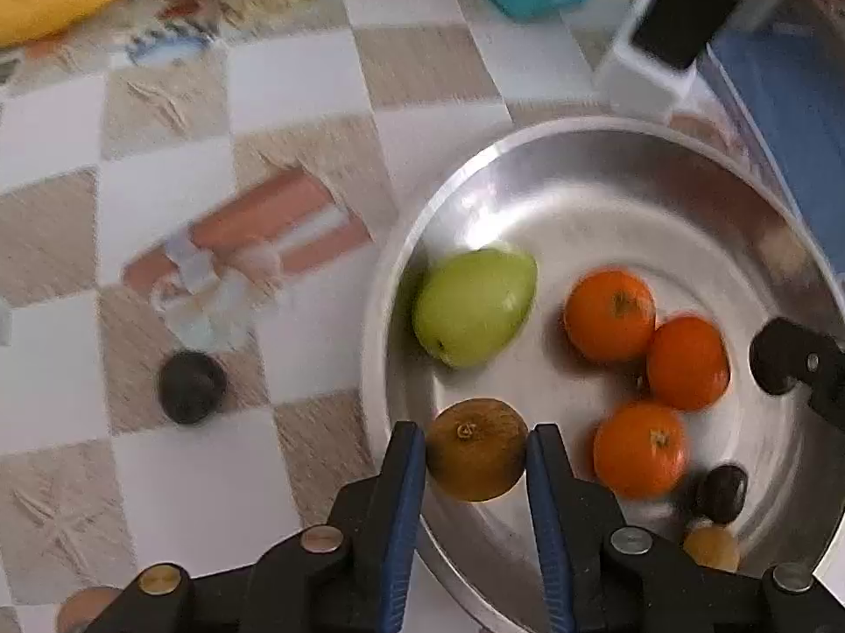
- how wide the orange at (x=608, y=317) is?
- 36mm
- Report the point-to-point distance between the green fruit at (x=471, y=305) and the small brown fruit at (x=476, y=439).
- 66mm
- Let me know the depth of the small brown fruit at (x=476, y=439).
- 123mm
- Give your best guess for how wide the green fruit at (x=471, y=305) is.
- 37mm
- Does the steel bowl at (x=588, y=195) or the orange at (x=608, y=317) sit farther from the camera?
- the steel bowl
